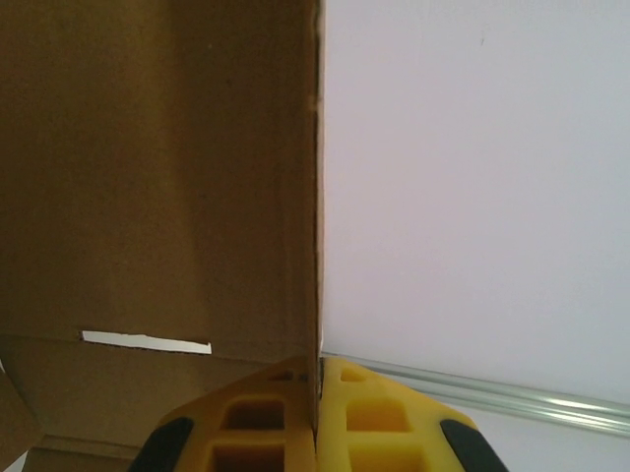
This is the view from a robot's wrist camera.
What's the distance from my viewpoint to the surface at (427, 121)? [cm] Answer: Depth: 43.1 centimetres.
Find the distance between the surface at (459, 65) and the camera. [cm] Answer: 39.2 centimetres.
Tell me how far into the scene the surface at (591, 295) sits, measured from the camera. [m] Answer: I'd say 0.497 metres.
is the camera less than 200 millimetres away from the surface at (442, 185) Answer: No.
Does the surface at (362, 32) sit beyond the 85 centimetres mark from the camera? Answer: No.
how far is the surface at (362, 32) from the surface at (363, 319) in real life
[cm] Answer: Around 41.5 centimetres, point to point.
